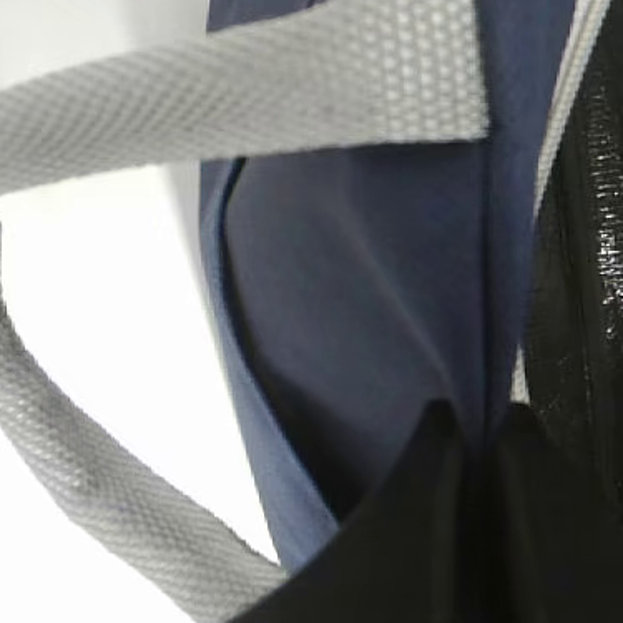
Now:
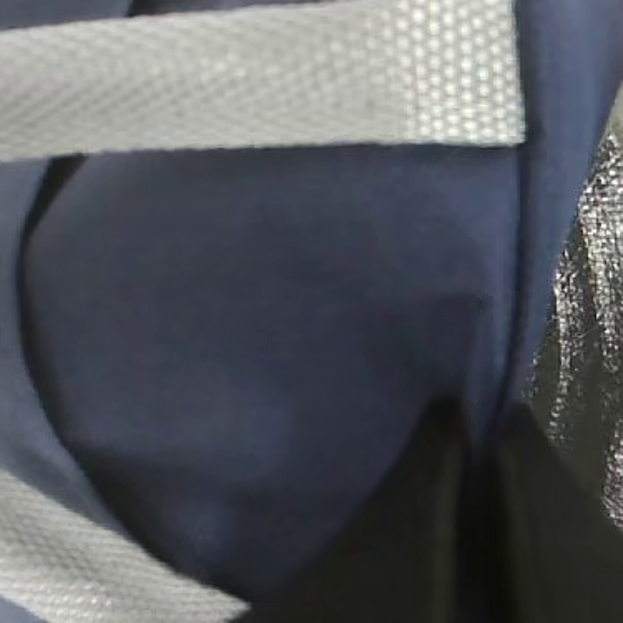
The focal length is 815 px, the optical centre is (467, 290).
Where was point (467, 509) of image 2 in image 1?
on the gripper
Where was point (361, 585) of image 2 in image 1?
on the gripper
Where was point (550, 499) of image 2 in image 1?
on the gripper
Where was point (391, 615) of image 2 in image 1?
on the gripper
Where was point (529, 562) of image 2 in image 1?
on the gripper
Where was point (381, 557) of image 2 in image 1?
on the gripper
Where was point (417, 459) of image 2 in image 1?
on the gripper
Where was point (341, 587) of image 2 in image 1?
on the gripper
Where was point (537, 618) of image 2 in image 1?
on the gripper
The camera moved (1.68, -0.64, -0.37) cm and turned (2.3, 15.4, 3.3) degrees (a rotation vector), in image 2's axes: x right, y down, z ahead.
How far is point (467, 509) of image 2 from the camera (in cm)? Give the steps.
Same point in image 1: it moves with the camera, so can't triangulate
Depth: about 10.6 cm
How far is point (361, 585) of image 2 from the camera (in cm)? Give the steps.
Same point in image 1: it moves with the camera, so can't triangulate
Depth: about 7.0 cm
